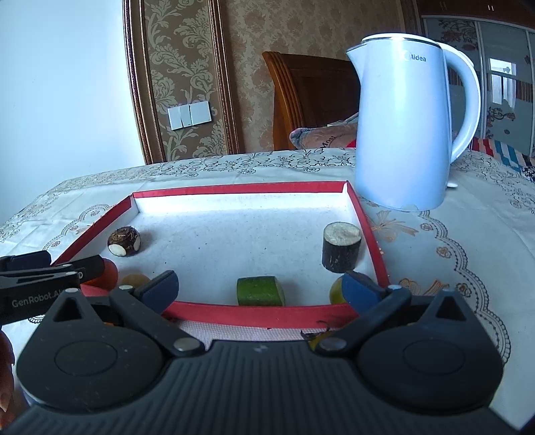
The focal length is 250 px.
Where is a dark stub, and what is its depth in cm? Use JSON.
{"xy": [341, 248], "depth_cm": 19.2}
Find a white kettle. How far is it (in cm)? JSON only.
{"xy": [408, 134], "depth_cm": 25.8}
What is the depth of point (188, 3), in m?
0.724
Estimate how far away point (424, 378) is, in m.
0.037
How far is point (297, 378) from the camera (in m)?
0.045
